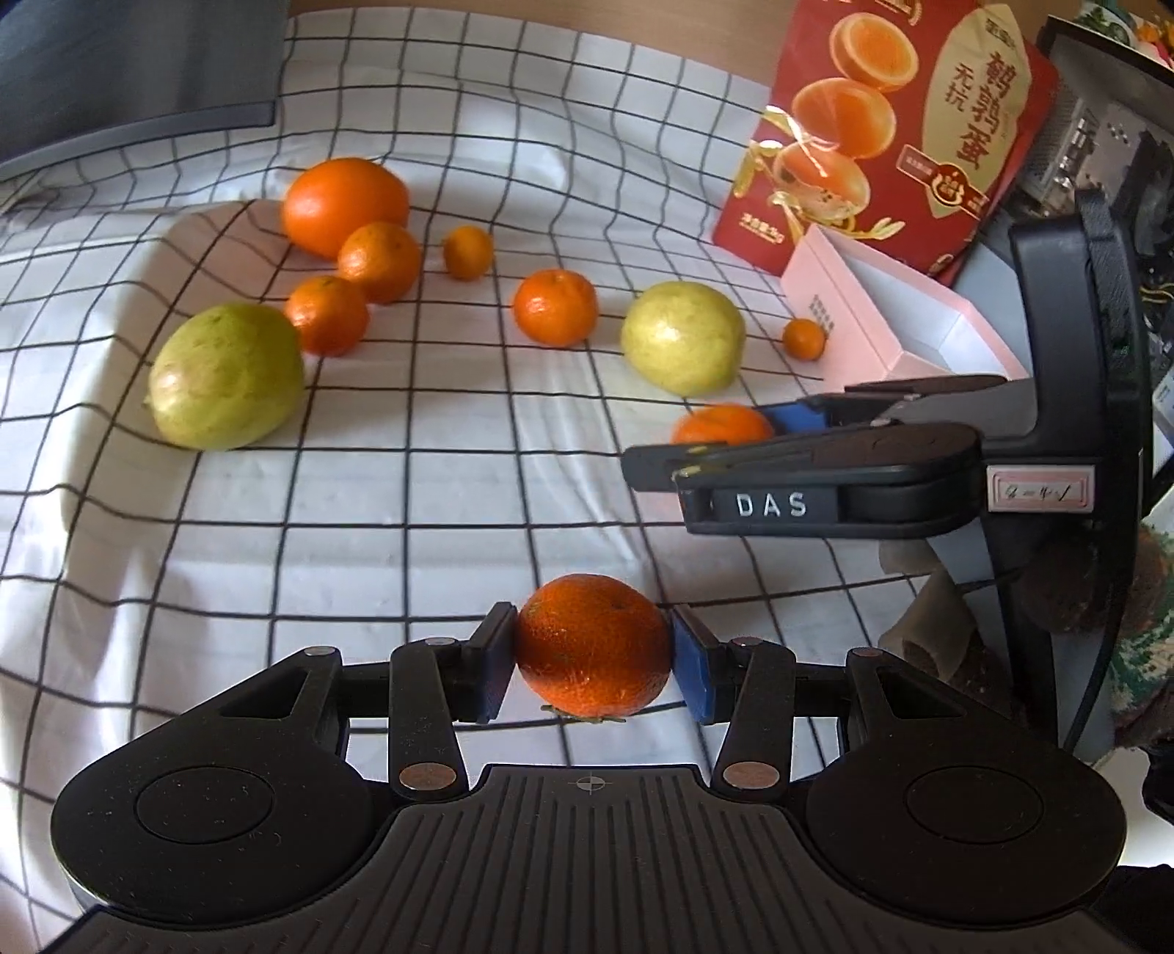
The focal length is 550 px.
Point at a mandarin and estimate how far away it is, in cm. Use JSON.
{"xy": [593, 644], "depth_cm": 12.5}
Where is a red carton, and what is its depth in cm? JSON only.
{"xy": [894, 132], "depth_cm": 33.3}
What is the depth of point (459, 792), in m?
0.060
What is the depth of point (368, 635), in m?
0.167
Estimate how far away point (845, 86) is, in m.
0.319
